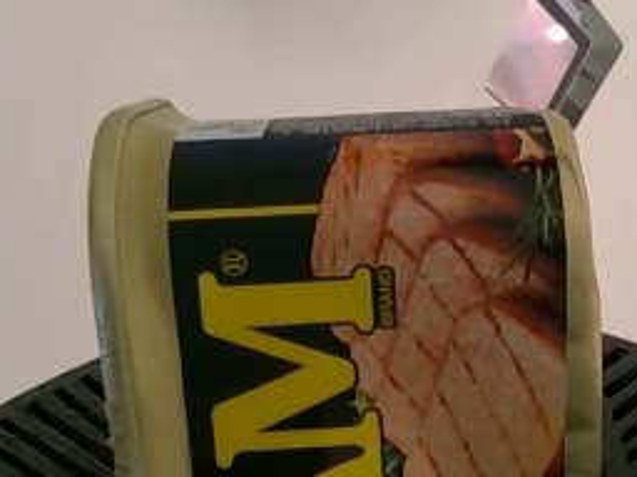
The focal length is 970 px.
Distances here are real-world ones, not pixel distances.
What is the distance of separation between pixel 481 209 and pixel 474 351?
0.047 ft

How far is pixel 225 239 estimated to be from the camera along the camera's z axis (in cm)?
9.6

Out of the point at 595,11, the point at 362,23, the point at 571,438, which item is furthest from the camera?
the point at 595,11

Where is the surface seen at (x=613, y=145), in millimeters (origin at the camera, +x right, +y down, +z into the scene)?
(124, -39, 400)

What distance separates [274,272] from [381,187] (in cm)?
1.3

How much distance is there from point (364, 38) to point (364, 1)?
0.01m

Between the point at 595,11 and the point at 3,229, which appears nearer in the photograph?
the point at 3,229

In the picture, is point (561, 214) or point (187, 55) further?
point (187, 55)

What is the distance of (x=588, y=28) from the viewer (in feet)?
1.18

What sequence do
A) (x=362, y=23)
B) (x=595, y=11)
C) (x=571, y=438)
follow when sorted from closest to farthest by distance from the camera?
(x=571, y=438) < (x=362, y=23) < (x=595, y=11)

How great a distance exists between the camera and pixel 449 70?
0.33 meters

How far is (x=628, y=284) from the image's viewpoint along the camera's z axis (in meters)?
0.46

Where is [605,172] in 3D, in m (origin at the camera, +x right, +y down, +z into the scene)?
(0.122, -0.028, 0.406)

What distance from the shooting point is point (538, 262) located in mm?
96

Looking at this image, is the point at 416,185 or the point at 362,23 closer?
the point at 416,185

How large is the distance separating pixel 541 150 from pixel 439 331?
0.069ft

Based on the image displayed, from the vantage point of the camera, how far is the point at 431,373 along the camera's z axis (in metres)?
0.10

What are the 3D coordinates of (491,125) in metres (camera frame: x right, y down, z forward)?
(0.018, -0.011, 0.099)

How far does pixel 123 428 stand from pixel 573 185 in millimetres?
51

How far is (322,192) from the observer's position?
0.10 metres

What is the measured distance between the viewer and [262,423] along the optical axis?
97 mm

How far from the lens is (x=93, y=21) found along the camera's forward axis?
24.7cm

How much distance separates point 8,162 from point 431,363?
176mm
